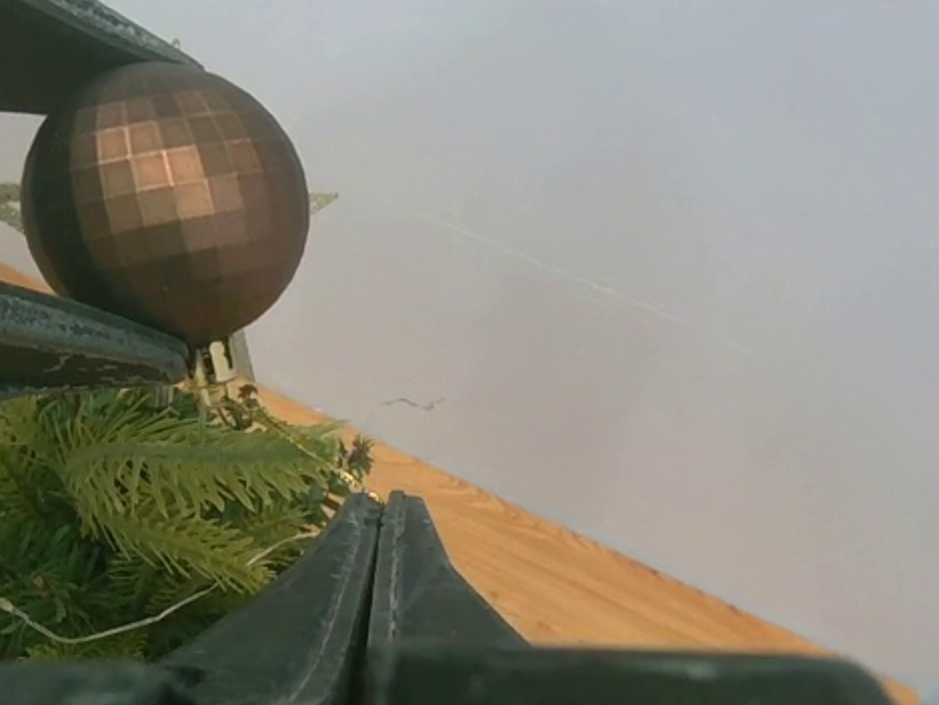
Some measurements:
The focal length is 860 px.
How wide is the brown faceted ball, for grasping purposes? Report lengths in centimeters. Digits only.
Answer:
4.5
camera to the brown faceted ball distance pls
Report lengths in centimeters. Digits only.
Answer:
13.0
